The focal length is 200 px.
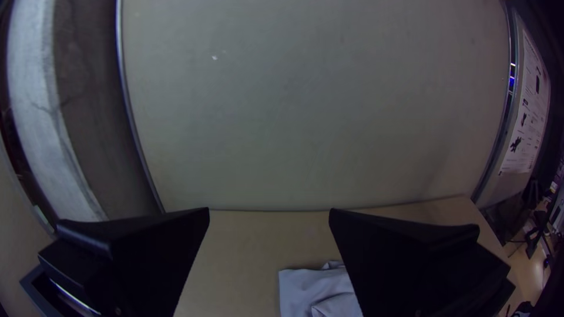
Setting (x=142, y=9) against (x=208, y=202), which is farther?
(x=208, y=202)

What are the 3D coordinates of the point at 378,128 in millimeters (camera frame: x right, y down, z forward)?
(310, -91, 514)

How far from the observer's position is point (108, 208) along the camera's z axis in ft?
1.404

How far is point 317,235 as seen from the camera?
55.5 cm

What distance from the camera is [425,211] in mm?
593

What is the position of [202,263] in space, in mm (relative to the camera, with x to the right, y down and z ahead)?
(-177, 274, 473)

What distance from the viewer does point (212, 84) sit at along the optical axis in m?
0.463

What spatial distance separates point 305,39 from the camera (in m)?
0.405

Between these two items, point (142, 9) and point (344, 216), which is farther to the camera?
point (142, 9)

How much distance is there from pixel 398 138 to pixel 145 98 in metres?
0.747

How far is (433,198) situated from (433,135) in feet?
1.045

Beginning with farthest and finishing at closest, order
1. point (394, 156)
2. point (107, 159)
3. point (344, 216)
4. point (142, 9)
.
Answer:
point (394, 156) → point (107, 159) → point (142, 9) → point (344, 216)

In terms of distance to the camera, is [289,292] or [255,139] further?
[255,139]

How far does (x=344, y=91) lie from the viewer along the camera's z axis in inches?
18.42

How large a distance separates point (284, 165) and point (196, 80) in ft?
1.102

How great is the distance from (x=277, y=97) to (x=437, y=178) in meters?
0.693

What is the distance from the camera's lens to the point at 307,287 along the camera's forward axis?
1.363 ft

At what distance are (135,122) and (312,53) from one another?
0.532 meters

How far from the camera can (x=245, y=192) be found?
0.636 m

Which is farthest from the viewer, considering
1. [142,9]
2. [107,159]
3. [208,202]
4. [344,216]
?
[208,202]

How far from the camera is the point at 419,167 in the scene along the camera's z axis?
0.573 metres

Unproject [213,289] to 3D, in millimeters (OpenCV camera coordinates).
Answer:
(-136, 314, 411)

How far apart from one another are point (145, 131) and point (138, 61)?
0.213 m
